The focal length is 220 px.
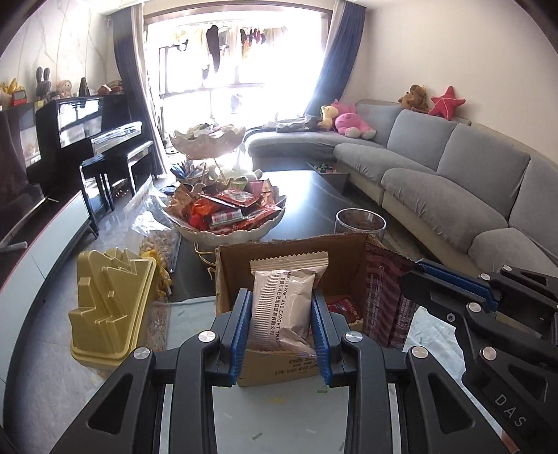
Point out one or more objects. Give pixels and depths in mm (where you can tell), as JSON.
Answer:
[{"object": "worktop", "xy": [315, 206], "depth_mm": 740}, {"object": "tiered snack bowl", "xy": [228, 233]}, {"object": "beige snack packet", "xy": [282, 304], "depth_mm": 98}, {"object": "open cardboard box", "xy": [345, 253], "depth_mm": 338}]

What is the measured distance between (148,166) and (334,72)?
7.990 feet

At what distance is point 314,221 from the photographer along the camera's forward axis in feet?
2.15

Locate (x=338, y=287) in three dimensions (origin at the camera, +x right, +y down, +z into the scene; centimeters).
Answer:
(10.7, 10.8, 38.2)

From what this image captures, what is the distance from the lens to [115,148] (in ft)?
5.01

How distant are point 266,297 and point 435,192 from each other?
44.31 inches

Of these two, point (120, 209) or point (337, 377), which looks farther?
point (120, 209)

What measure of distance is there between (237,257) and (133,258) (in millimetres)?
177

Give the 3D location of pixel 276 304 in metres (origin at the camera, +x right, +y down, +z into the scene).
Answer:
(-0.001, 0.036, 0.098)

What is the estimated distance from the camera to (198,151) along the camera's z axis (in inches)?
18.20

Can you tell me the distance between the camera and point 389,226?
4.568ft

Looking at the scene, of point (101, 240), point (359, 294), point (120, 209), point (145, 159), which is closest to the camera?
point (359, 294)

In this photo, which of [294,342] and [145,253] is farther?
[145,253]

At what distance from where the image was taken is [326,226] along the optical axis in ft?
2.07

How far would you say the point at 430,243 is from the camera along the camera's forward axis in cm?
93.7

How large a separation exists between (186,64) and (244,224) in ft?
12.86

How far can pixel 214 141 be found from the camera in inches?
17.67

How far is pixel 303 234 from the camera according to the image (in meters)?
0.60
